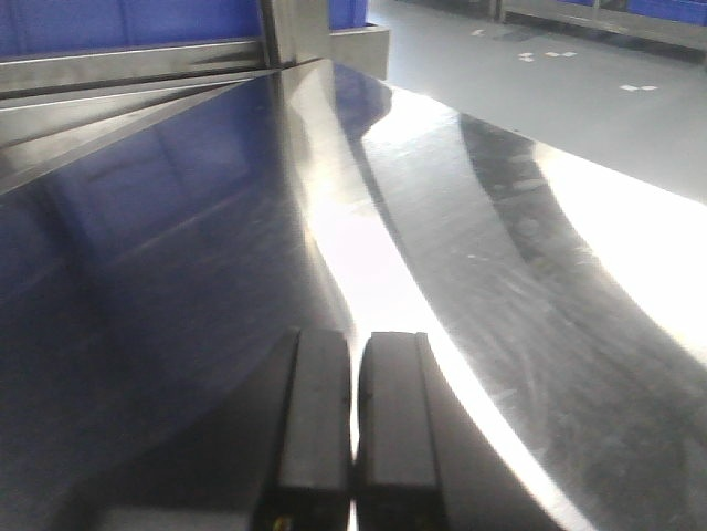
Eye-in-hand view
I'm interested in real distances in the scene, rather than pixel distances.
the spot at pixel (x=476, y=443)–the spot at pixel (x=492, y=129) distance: 16.5 in
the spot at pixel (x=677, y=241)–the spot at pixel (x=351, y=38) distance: 19.8 in
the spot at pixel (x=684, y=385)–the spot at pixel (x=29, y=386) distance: 11.7 in
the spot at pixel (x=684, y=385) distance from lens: 9.5 in
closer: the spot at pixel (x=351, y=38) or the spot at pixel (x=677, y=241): the spot at pixel (x=677, y=241)
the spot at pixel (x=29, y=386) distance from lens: 10.3 in
